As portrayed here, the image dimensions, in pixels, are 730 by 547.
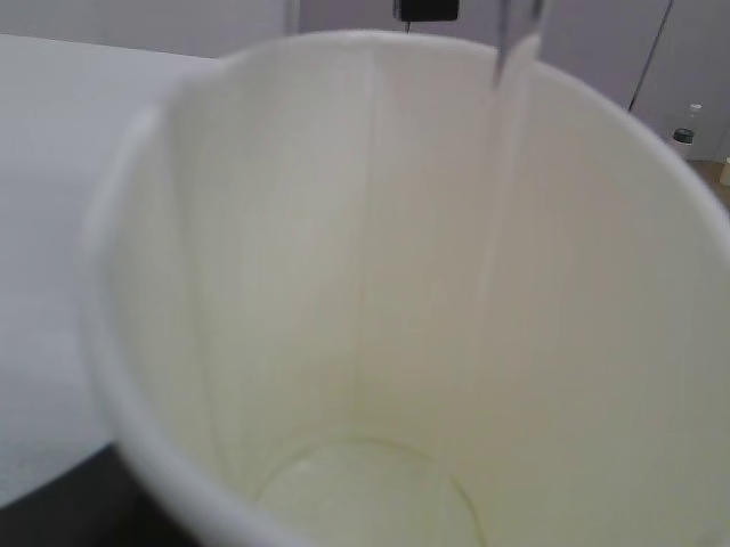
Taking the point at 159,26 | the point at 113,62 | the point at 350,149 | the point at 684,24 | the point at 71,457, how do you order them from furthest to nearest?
the point at 684,24, the point at 159,26, the point at 113,62, the point at 71,457, the point at 350,149

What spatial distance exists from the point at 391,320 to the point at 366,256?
0.055 feet

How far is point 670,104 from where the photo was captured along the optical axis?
1.189 meters

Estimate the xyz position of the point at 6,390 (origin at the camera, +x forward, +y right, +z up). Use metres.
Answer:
(0.202, -0.128, -0.048)

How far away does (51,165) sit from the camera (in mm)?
325

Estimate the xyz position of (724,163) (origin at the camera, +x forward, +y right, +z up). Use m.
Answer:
(1.264, 0.802, 0.204)

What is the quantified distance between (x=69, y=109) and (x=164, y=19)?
0.322m

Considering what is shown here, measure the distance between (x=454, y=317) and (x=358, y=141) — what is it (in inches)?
1.70

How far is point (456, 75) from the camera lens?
0.104m

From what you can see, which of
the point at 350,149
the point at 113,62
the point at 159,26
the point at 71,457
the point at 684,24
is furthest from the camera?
the point at 684,24

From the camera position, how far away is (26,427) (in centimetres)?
19.1

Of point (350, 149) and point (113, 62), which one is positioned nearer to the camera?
point (350, 149)

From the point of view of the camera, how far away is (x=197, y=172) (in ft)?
0.301

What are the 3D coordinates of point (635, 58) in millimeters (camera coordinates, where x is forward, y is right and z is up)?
(1128, 539, 392)

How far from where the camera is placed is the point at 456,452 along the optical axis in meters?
0.130

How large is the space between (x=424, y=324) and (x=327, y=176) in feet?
0.132

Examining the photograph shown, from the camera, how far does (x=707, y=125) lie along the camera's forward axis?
3.969 ft

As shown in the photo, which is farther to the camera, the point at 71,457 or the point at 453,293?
the point at 71,457

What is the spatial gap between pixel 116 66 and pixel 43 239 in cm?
23.7

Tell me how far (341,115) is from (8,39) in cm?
50.5

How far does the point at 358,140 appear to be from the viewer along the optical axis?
0.109 m

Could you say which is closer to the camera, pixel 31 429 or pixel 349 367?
pixel 349 367

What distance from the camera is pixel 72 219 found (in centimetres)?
28.6
